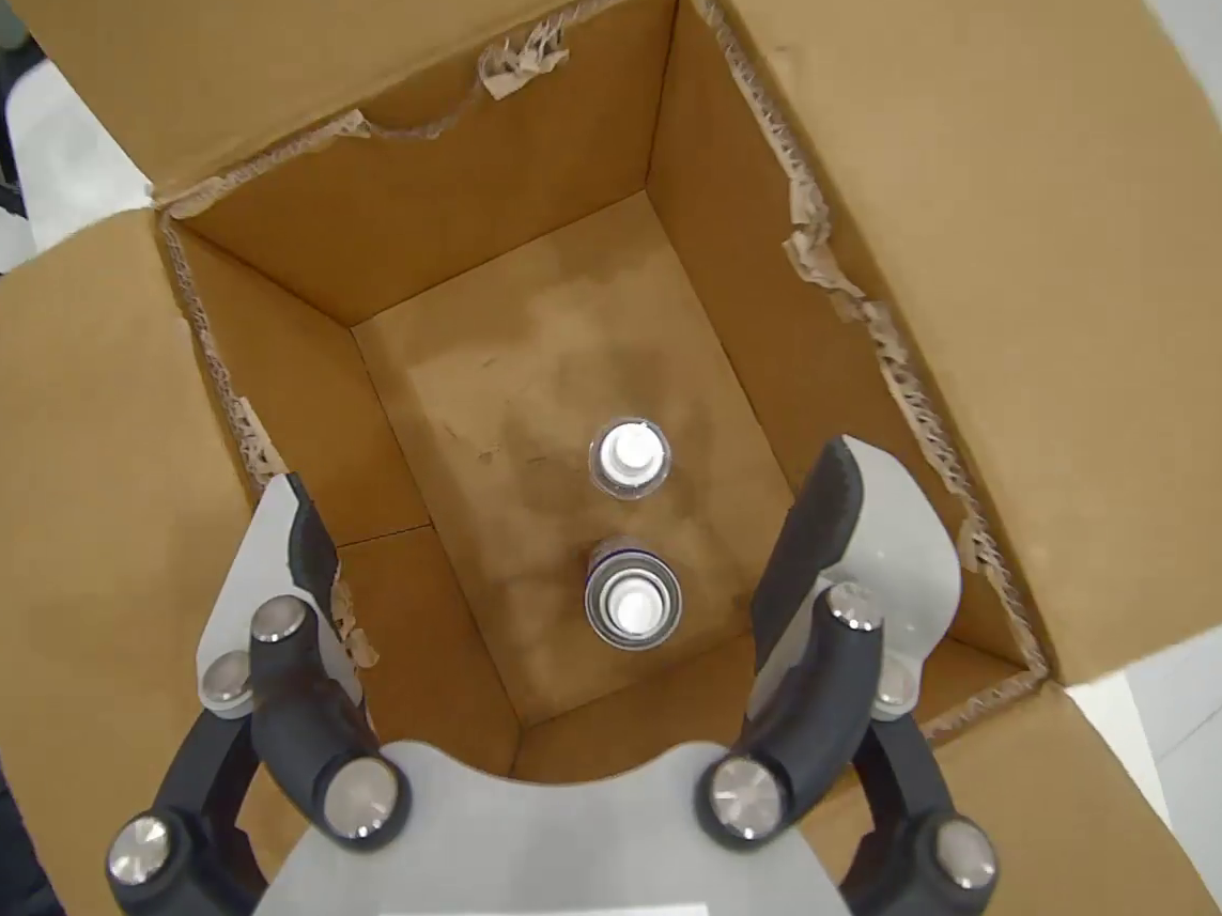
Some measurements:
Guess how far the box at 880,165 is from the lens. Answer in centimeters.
around 17.5cm
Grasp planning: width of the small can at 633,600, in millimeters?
around 42mm
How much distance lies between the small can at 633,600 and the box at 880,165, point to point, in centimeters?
around 19.3cm
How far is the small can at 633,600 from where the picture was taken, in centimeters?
around 22.6cm
